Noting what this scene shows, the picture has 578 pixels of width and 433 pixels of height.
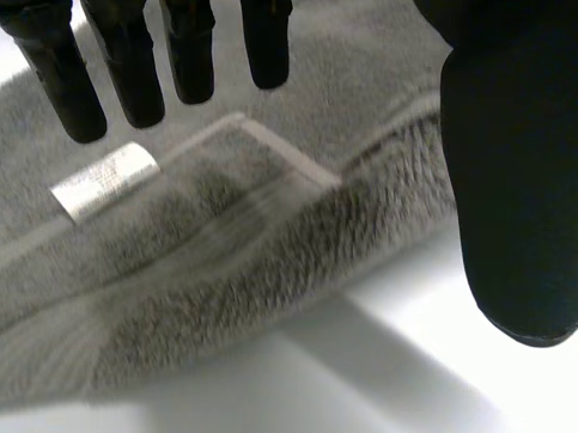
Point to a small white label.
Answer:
(107,181)

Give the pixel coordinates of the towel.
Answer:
(194, 276)

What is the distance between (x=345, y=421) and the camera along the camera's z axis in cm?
22.7

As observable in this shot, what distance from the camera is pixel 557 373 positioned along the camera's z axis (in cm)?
22.5

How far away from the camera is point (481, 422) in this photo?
0.217 meters

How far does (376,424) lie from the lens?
0.224 metres

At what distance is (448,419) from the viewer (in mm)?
220

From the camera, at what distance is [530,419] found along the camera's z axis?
21.5cm
